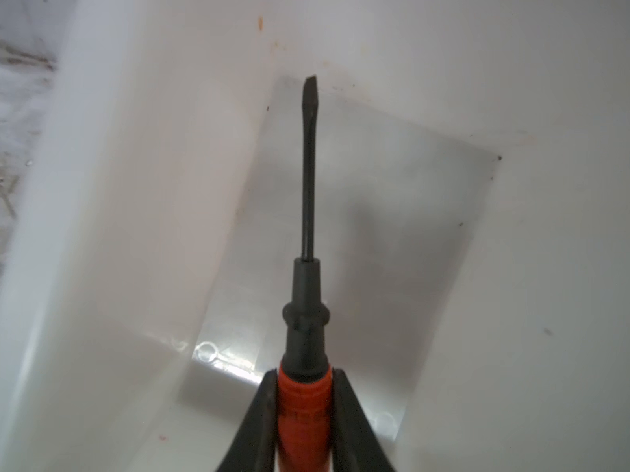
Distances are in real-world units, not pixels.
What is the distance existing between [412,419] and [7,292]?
5.56 inches

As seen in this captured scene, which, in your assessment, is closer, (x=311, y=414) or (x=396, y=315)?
(x=311, y=414)

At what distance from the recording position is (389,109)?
0.366 feet

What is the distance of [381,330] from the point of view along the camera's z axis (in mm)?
118

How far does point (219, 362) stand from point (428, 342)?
94 millimetres

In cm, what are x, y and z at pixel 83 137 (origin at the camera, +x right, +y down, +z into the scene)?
(-3.6, -1.5, 4.0)

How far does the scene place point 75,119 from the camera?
4.0 cm

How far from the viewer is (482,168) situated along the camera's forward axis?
0.372 feet

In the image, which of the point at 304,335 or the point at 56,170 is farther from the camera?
the point at 304,335

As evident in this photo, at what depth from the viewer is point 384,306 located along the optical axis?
0.118 metres

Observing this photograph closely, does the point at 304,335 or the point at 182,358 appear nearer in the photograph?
the point at 304,335

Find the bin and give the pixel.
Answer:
[129,229]

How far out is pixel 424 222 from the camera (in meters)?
0.115

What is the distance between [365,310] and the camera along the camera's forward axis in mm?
118

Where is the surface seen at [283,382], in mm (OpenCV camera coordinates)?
(-10, 41, 79)

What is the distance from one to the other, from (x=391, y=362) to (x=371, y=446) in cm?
6.0

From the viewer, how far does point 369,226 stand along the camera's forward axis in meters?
0.116

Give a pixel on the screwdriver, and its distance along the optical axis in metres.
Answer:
(308, 286), 0.082 metres

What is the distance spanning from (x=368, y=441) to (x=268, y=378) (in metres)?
0.036
